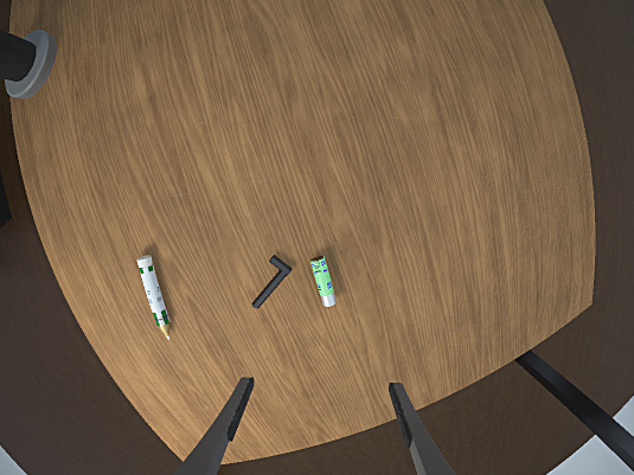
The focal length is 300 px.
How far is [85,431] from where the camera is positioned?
4.572 feet

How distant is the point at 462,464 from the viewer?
1.797 meters

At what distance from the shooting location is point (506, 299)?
330mm

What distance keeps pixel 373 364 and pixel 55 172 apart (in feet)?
1.453

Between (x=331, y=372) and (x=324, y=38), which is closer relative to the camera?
(x=324, y=38)

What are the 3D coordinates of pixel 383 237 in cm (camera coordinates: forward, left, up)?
(29.5, -6.7, 0.0)

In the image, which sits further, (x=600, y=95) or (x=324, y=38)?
(x=600, y=95)

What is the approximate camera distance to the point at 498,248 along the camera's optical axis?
313 millimetres

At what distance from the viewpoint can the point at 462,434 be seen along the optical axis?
167.6cm

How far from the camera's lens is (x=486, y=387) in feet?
5.200

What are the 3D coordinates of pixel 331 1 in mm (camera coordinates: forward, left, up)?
(238, -12, 243)

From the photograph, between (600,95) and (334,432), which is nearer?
(334,432)

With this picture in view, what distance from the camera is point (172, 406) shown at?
0.317m

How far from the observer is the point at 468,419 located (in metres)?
1.642

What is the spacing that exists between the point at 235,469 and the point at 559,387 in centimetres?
199.3

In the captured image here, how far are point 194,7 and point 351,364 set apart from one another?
43.4cm

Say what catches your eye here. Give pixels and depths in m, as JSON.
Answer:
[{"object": "hex key", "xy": [274, 282], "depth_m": 0.286}, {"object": "battery", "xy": [324, 281], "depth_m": 0.284}, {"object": "marker", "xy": [154, 293], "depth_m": 0.270}]

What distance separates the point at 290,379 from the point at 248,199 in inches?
8.31
